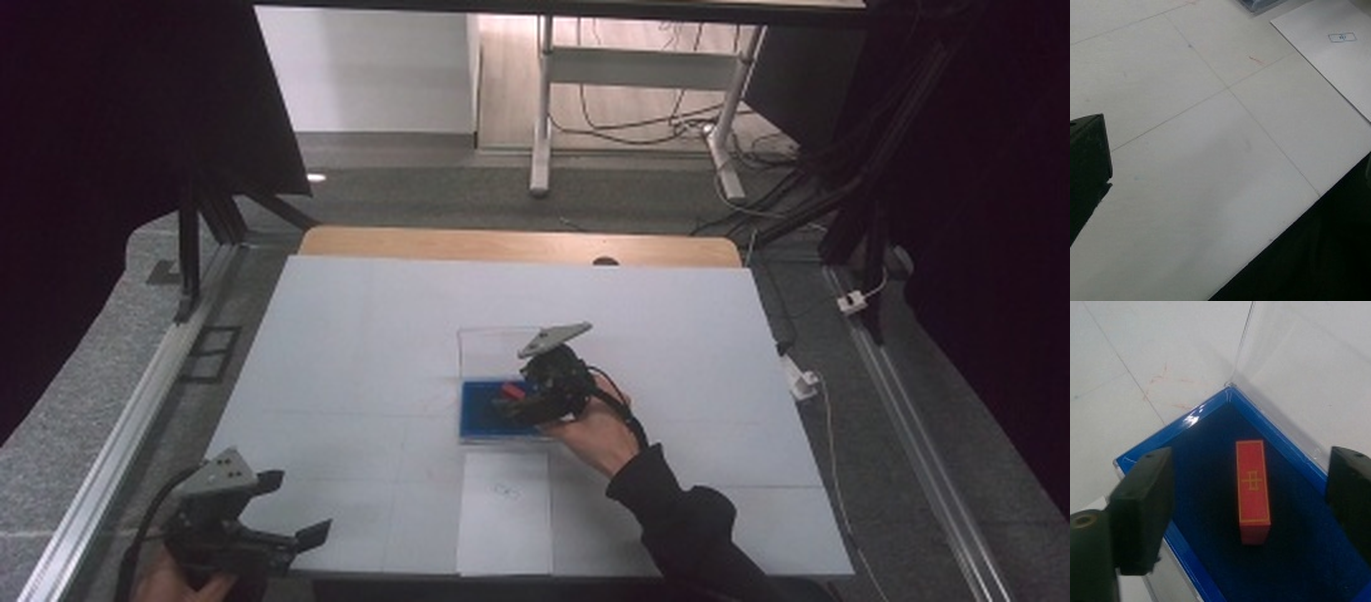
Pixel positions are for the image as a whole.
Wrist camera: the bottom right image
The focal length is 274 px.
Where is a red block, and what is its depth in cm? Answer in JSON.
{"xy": [1252, 489], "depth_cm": 9.1}
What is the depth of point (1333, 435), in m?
0.17
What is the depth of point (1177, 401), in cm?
18.8
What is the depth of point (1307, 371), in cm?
19.1
